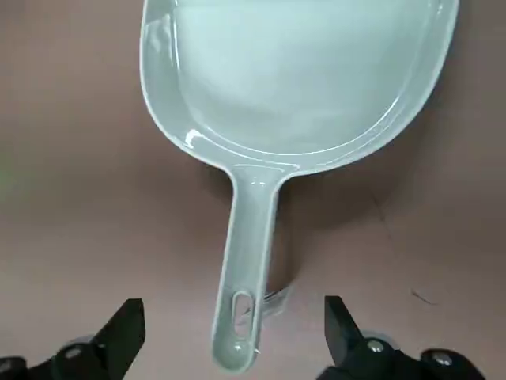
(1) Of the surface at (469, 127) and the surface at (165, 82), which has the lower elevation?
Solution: surface at (469, 127)
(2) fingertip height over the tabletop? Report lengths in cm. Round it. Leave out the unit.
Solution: 12
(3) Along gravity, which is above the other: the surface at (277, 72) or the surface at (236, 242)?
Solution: surface at (236, 242)
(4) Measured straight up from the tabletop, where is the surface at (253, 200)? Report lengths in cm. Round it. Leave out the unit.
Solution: 7
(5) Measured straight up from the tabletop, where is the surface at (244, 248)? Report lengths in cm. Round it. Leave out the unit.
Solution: 7
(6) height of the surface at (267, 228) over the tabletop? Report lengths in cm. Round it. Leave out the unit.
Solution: 7
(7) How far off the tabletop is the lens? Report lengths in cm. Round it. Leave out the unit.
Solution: 26
